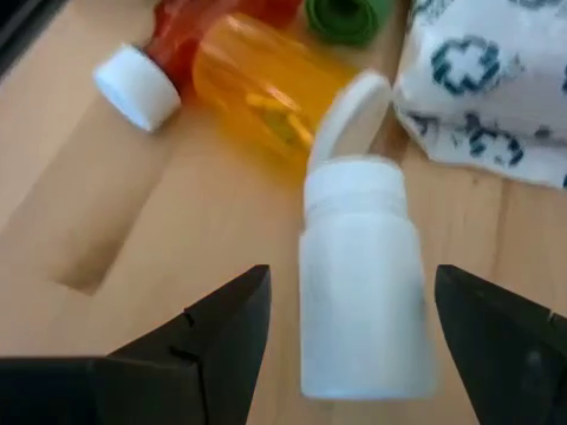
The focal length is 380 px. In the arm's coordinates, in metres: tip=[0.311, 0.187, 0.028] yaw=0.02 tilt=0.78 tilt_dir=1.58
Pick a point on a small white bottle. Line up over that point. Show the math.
Small white bottle: pixel (362, 283)
Spot straight below the gripper: (350, 283)
Gap right in the picture ≈ 0.003 m
Gap up in the picture ≈ 0.000 m
Picture right, in the arm's axes = (cos(yaw), sin(yaw)) = (cos(0.02), sin(0.02)) = (1.000, 0.020)
Picture up, in the arm's axes = (-sin(yaw), cos(yaw)) = (-0.020, 1.000)
Move = gap right × picture right + gap up × picture up = 0.003 × (1.000, 0.020) + 0.000 × (-0.020, 1.000) = (0.003, 0.000) m
Goal = tip + move = (0.311, 0.187) + (0.003, 0.000) = (0.314, 0.187) m
Distance to move = √(0.003² + 0.000²) = 0.003 m
Lined up before moving (within 0.02 m)? 0.003 < 0.02, so yes
